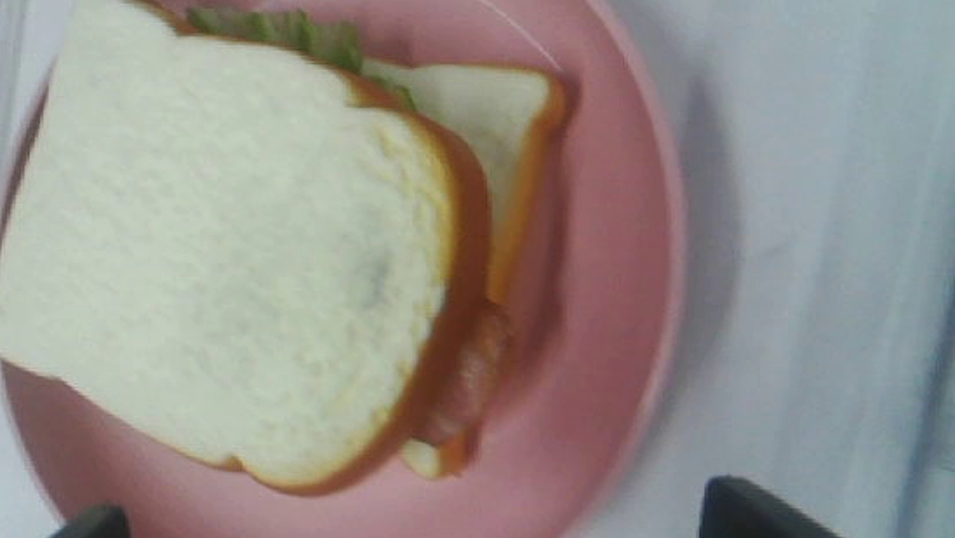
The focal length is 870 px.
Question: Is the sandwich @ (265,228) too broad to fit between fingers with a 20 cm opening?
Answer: nope

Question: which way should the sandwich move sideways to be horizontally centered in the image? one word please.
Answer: right

